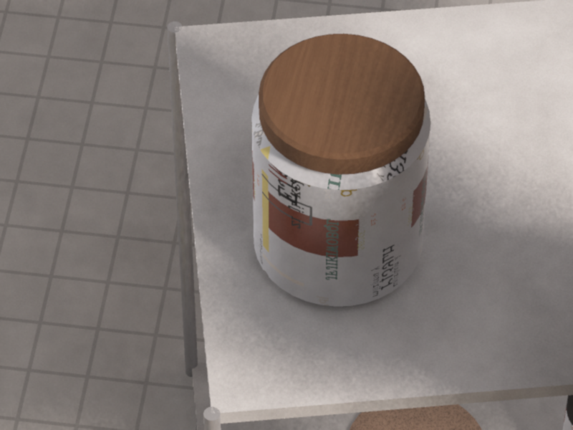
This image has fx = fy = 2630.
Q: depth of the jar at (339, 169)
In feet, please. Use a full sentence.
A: The range from the camera to the jar at (339, 169) is 4.0 feet.
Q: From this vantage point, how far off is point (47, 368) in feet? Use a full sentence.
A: The camera sees point (47, 368) at a depth of 5.5 feet.
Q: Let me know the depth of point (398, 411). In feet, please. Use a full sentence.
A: From where the picture was taken, point (398, 411) is about 5.4 feet away.
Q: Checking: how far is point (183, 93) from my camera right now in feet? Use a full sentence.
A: Looking through the camera, point (183, 93) is about 4.5 feet away.
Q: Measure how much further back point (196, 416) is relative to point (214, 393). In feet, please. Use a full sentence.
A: Point (196, 416) is more remote from the camera than point (214, 393) by 1.2 feet.
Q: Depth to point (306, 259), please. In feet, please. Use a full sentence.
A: The depth of point (306, 259) is 4.2 feet.
